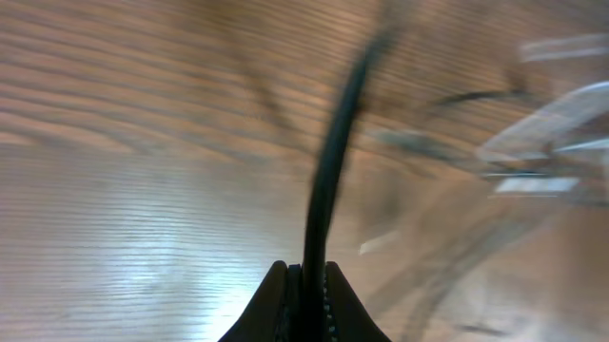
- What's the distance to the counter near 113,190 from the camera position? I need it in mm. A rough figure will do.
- Around 226 millimeters.
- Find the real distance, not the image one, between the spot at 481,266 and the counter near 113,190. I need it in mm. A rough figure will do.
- Roughly 390 millimeters in a straight line.
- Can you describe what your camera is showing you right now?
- I see a blurry close-up of a brown surface, with a bright, pale glare towards the lower left. A dark, slender curved shape rises from a black pointed shape at the bottom edge. On the right are some pale and dark shapes that are too blurred for me to identify.
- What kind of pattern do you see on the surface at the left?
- Wood-like grain streaks
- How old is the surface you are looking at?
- I can't tell its age from this photo.
